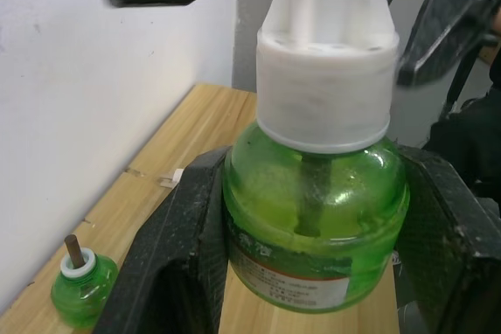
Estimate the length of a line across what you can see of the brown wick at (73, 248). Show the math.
Physical size ≈ 2.3 cm
Edges: (69, 235), (80, 267)
Apparent size = sqrt((80 - 69)^2 + (267 - 235)^2) = 34 px
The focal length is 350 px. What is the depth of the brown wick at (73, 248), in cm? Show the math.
Depth = focal length * physical size / apparent size = 350 * 2.3 / 34 = 23.7 cm
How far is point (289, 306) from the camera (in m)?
0.073
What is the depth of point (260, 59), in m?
0.063
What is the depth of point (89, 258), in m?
0.229
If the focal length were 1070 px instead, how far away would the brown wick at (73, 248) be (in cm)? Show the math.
Depth = focal length * physical size / apparent size = 1070 * 2.3 / 34 = 72.4 cm
